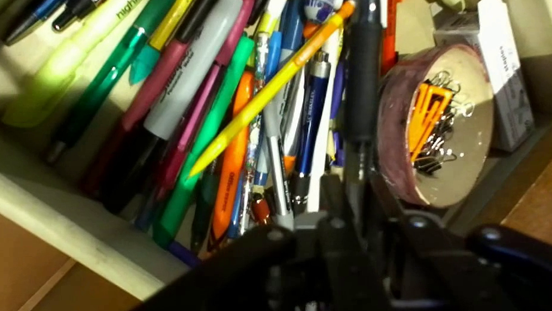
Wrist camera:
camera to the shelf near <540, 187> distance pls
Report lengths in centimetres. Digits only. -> 24.2
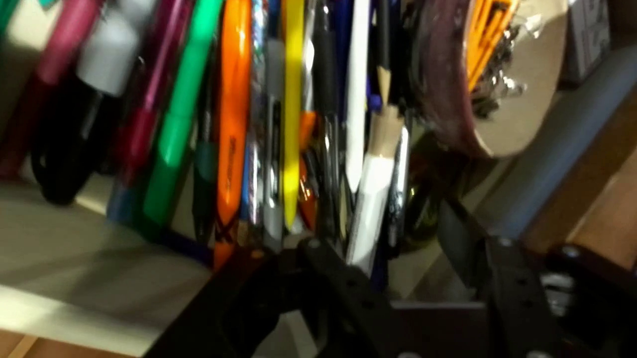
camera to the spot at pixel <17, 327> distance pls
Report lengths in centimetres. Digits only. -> 10.0
